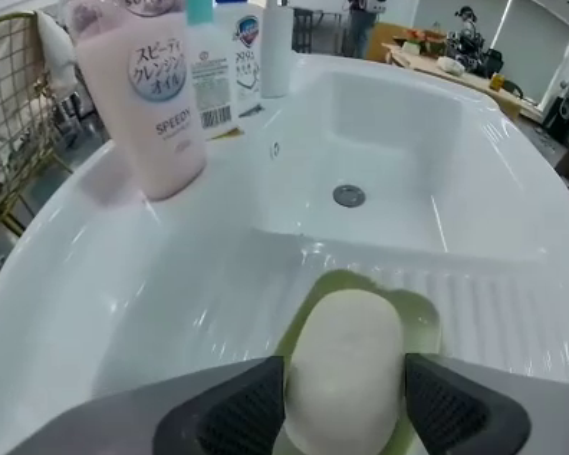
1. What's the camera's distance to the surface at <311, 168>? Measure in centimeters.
38 cm.
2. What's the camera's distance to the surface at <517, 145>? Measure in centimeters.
19 cm.
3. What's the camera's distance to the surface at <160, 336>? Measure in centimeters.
12 cm.
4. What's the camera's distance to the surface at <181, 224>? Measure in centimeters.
15 cm.
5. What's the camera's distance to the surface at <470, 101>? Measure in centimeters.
30 cm.
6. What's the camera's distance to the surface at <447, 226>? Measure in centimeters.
27 cm.
